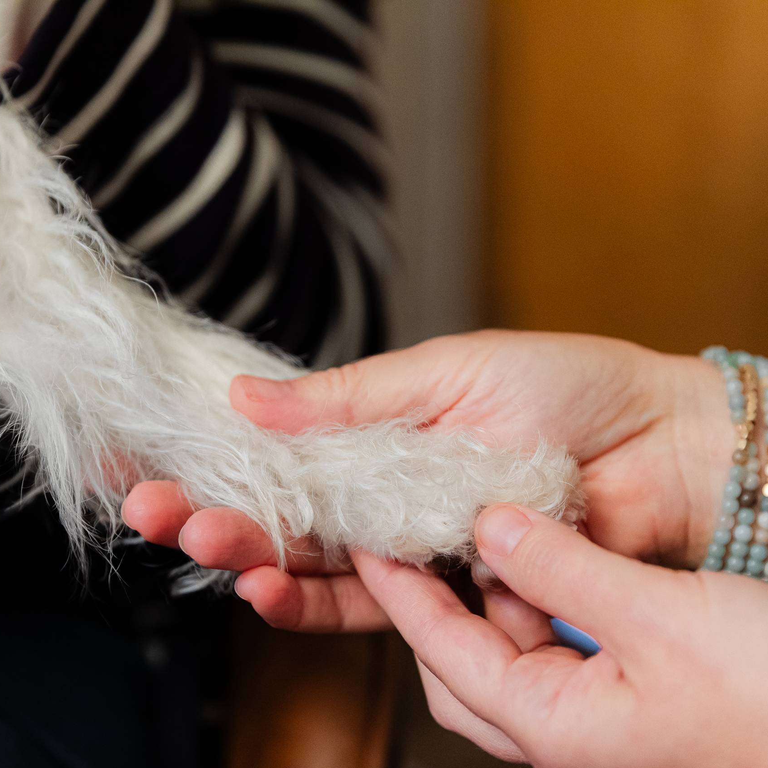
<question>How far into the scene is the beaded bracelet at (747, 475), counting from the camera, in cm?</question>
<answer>24.0 centimeters</answer>
